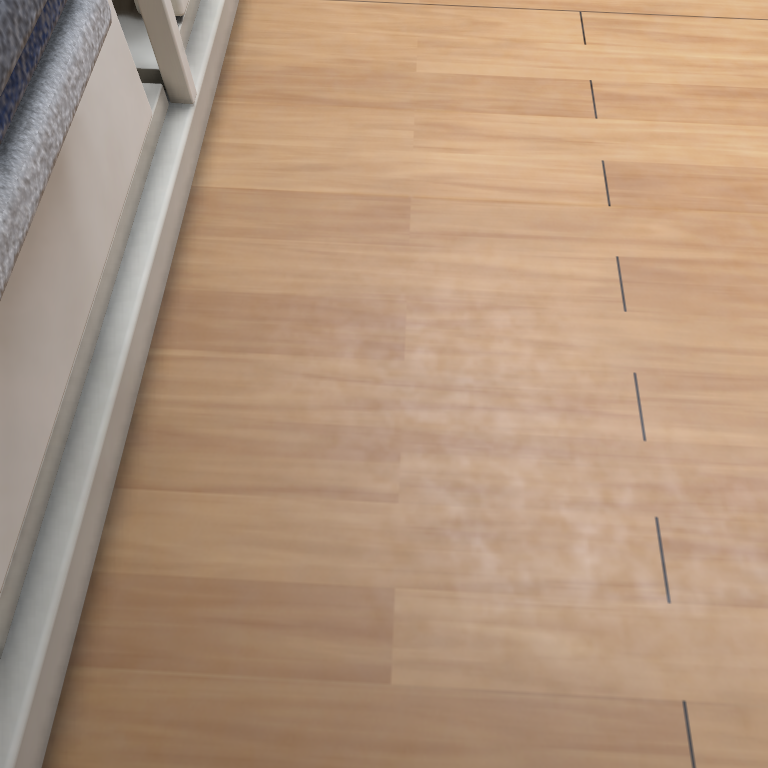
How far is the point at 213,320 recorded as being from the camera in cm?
116.1

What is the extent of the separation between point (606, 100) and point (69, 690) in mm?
1537

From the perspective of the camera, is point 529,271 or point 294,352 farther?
point 529,271

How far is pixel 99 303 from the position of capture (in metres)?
1.031

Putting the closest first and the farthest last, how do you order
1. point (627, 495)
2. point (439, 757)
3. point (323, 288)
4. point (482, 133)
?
point (439, 757)
point (627, 495)
point (323, 288)
point (482, 133)

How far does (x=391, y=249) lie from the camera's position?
1244 millimetres

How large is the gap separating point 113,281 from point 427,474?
24.41 inches

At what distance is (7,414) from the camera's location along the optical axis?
781 mm

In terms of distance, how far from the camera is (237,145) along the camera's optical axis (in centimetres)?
136.9

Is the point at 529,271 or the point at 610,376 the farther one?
the point at 529,271

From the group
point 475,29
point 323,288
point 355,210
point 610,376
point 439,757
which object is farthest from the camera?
point 475,29

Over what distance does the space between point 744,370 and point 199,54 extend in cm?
126.5

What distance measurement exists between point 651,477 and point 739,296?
0.431 meters

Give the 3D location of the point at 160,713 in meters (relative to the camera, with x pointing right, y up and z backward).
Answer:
(-0.304, -0.449, -0.867)

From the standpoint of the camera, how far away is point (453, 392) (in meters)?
1.100

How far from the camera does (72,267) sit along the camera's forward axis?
0.920 m

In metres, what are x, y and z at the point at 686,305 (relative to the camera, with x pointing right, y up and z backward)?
(0.567, 0.147, -1.192)

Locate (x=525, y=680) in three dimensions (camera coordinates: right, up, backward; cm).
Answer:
(19.8, -41.6, -89.2)

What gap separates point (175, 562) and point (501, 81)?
124.8 centimetres

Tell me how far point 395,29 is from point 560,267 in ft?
2.590

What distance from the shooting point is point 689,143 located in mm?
1392

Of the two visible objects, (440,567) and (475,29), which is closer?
(440,567)

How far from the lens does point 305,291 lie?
1.194 metres
